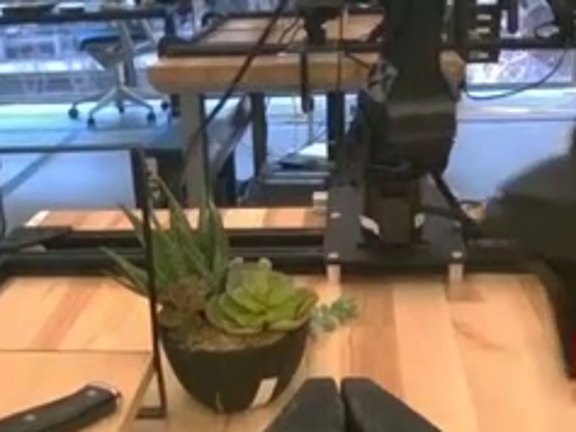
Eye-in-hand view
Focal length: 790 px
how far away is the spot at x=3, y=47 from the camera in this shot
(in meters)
The distance between the lens and the spot at x=3, y=47 is 3.922 m.

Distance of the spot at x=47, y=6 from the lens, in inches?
The distance from the camera to the spot at x=47, y=6 is 145.0 in.

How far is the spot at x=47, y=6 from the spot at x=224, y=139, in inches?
distance from the spot at x=47, y=6 to the spot at x=224, y=139 is roughly 60.1 in

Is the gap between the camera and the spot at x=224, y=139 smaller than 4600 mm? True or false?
True

